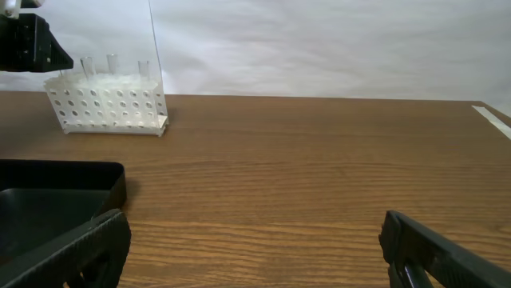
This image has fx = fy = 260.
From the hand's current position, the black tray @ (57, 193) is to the left.
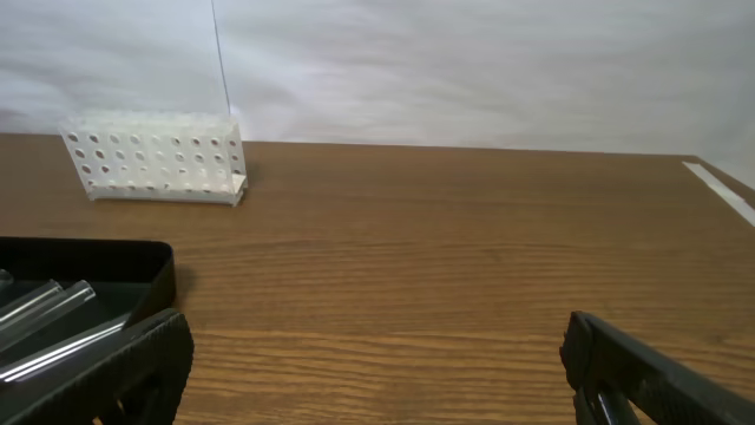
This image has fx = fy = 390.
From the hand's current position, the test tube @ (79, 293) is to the left.
